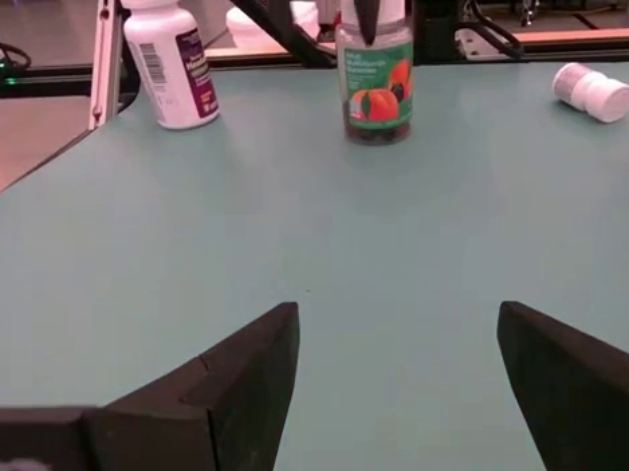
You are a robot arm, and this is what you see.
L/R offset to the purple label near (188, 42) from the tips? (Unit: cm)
16.5 to the left
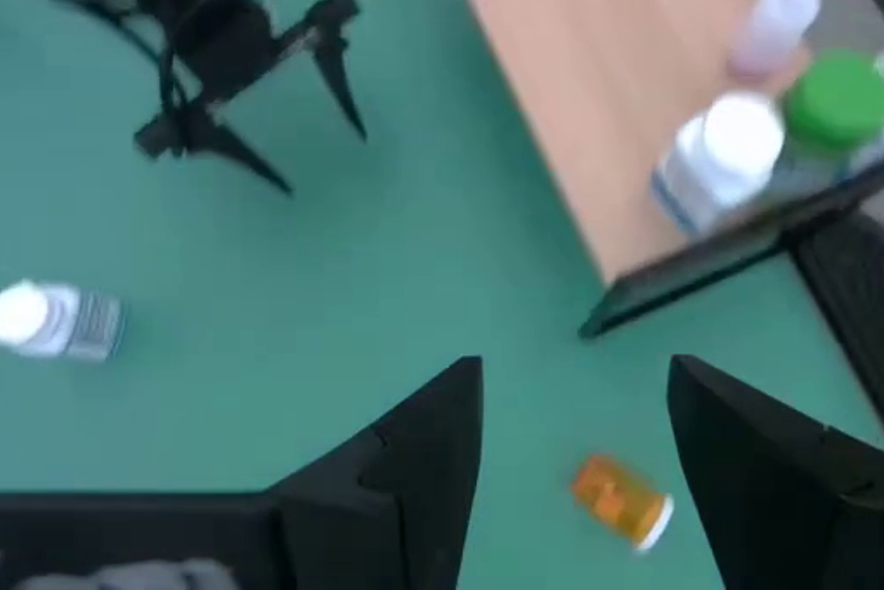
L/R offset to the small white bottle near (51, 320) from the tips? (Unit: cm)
33.7 to the left
